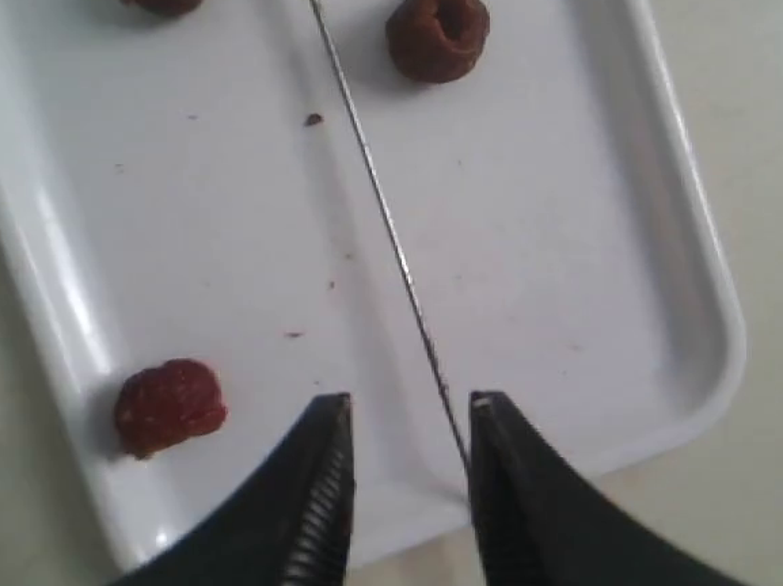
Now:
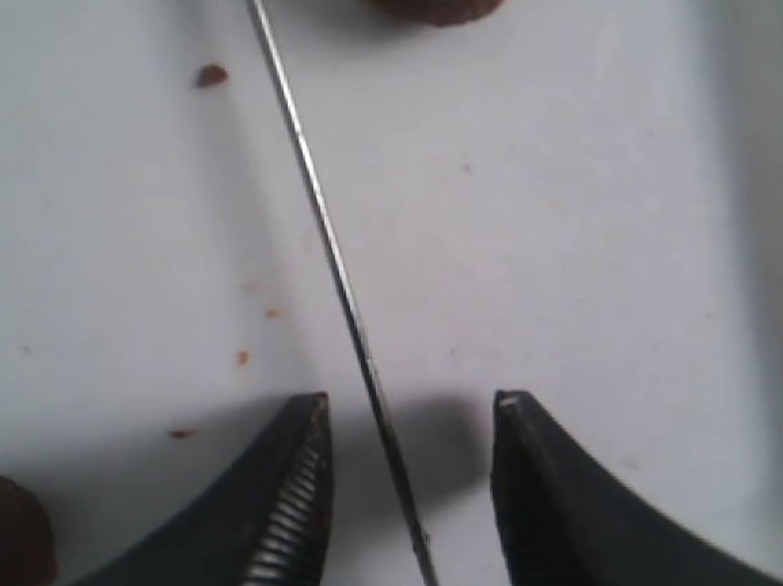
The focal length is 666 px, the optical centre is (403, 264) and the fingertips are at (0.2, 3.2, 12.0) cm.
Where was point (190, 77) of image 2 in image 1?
[300, 121]
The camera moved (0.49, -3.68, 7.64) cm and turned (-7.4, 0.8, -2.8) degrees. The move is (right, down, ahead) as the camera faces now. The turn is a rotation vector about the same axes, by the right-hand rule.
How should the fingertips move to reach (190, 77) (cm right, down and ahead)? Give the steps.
In image 1: (300, 121)
Lens distortion: small
Without the rotation = (300, 121) rotated by (7.4, -0.8, 2.8) degrees = (296, 22)
Disparity in x = 296 - 190 = 106 px
Pixels from centre = 296 - 403 = -107 px
Depth = (focal length · move right - pixels from centre · move ahead) / disparity = (666 · 0.49 - (-107) · 7.64) / 106 = (326.34 - (-817.48)) / 106 = 1143.82 / 106 = 10.8 cm
Right of the camera = (x - centre x) · depth / focal length = (190 - 403) · 10.8 / 666 = -3.5 cm
Down from the camera = (y - centre y) · depth / focal length = (77 - 264) · 10.8 / 666 = -3.0 cm
From the fingertips = (right, down, depth) - fingertips = (-3.5, -3.0, 10.8) - (0.2, 3.2, 12.0) = (-3.7, -6.2, -1.2) cm
Between the fingers? no
